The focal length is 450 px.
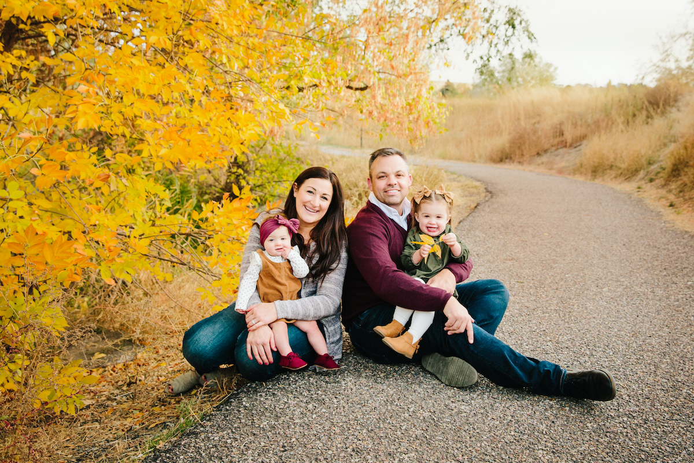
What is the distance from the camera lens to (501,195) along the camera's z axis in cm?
893

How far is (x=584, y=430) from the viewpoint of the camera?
2174 mm

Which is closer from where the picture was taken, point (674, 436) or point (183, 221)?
point (674, 436)

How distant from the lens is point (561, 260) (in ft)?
17.4

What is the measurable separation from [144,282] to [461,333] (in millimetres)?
3468

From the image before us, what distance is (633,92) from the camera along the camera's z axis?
13.2 metres

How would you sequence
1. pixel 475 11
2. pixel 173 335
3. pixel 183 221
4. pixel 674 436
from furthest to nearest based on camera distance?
1. pixel 475 11
2. pixel 173 335
3. pixel 183 221
4. pixel 674 436

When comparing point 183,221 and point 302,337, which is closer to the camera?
point 302,337

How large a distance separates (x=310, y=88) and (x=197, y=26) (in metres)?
2.51

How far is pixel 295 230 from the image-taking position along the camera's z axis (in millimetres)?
2492

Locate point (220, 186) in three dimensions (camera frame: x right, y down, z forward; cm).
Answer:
(-205, -73, 729)

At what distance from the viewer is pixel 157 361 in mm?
3623

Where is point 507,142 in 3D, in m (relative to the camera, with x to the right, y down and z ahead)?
(5.58, -3.09, 15.73)

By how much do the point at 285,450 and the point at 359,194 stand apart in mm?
6326

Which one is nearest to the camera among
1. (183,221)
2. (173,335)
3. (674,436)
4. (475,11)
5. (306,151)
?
(674,436)

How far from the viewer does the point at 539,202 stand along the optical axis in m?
8.31

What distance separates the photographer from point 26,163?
3531mm

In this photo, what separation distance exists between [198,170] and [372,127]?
10.0ft

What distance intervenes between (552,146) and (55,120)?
14.7 m

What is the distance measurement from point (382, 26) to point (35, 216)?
4.24m

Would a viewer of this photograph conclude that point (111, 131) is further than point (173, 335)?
No

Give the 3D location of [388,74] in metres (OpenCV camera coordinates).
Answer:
(0.58, -2.17, 6.26)

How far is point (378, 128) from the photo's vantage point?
8.10 metres
